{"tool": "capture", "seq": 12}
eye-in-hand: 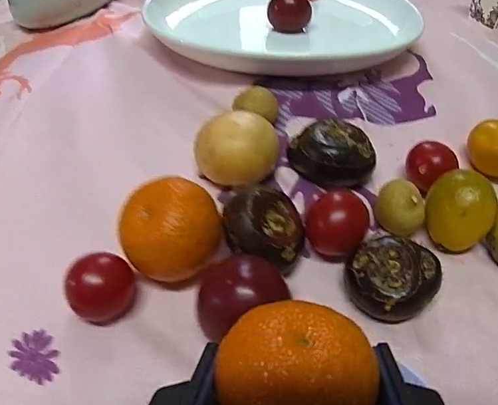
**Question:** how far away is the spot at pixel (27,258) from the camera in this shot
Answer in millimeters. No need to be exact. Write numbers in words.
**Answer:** One hundred ninety-three millimetres.

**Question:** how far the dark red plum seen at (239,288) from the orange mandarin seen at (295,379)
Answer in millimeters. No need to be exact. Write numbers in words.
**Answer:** Sixty millimetres.

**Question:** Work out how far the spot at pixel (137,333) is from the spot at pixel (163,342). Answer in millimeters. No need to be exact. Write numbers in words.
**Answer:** Thirteen millimetres.

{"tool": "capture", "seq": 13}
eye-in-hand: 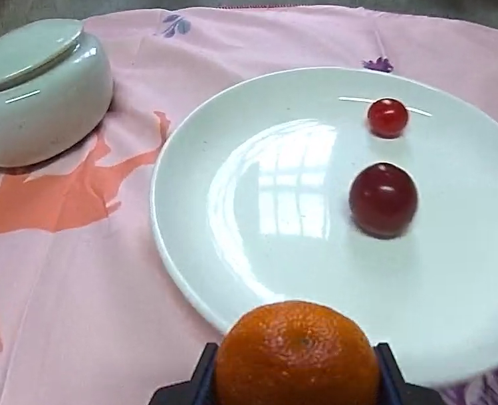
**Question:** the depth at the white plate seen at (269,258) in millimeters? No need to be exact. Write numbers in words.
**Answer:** Two hundred twenty-two millimetres.

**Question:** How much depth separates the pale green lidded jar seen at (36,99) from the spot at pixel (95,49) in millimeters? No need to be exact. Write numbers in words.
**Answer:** Forty millimetres.

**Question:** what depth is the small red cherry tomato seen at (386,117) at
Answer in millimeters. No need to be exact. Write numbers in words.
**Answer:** Two hundred eighty-three millimetres.

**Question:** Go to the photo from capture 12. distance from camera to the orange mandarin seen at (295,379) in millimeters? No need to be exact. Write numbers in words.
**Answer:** Eighty-nine millimetres.

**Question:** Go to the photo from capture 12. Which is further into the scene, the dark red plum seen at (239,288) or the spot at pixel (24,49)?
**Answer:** The spot at pixel (24,49).

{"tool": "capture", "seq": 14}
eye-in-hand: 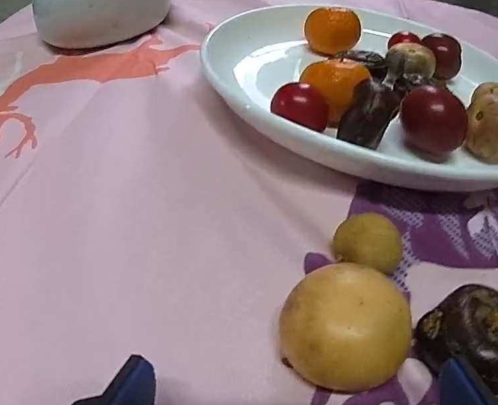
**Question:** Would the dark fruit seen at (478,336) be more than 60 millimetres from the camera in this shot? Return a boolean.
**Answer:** True

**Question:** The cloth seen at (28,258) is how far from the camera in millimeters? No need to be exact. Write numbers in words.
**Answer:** One hundred sixty-four millimetres.

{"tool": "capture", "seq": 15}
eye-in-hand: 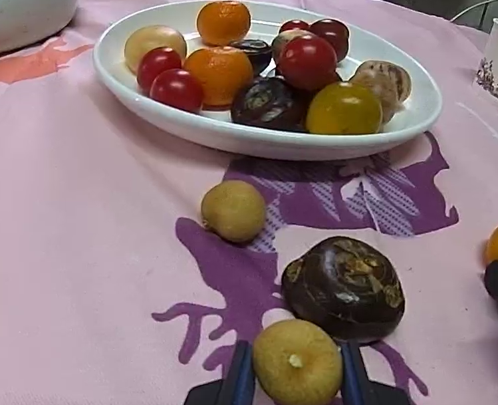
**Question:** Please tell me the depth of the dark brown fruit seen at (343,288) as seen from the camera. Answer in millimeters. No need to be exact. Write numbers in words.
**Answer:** One hundred forty-two millimetres.

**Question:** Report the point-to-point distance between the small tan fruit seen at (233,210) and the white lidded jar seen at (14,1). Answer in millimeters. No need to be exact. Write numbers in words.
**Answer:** Three hundred millimetres.

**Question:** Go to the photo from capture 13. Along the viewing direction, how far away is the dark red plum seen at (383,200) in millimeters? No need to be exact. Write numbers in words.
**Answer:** Two hundred thirteen millimetres.

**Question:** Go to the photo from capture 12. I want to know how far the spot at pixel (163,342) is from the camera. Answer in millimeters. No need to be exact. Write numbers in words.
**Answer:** One hundred sixty-five millimetres.

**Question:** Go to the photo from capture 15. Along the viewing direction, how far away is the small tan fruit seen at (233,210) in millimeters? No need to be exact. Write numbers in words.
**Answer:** One hundred seventy-three millimetres.

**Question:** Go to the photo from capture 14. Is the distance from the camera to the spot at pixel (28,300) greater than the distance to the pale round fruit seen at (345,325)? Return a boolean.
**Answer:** True

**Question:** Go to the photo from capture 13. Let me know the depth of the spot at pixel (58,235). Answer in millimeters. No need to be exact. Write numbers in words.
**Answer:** Two hundred forty-two millimetres.

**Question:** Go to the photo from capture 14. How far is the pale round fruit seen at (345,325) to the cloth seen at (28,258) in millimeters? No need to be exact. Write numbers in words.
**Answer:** One hundred thirty-seven millimetres.

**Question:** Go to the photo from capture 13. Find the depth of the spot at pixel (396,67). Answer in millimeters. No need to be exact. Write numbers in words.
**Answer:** Three hundred sixty-six millimetres.

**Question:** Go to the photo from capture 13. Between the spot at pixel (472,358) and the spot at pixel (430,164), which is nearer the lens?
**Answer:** The spot at pixel (472,358).

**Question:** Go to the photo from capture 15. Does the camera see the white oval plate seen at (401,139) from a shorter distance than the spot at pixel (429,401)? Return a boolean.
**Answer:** False

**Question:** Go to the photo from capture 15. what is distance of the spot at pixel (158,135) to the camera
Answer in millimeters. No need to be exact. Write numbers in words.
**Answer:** Two hundred thirty-six millimetres.

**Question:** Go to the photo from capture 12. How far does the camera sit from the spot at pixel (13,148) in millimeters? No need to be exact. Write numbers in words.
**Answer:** Two hundred fifty-three millimetres.

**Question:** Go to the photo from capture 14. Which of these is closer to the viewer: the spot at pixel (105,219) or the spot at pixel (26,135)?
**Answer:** The spot at pixel (105,219).

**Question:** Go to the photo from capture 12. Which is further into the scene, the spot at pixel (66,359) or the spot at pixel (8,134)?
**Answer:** The spot at pixel (8,134).

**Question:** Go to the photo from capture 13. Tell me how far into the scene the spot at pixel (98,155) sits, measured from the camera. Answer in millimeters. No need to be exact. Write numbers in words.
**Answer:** Two hundred ninety-four millimetres.

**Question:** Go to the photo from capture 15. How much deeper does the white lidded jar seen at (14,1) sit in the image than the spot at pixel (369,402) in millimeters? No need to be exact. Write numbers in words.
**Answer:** Two hundred six millimetres.

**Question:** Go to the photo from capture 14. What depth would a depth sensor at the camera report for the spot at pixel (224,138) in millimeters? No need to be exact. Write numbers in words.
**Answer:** Two hundred twenty-nine millimetres.

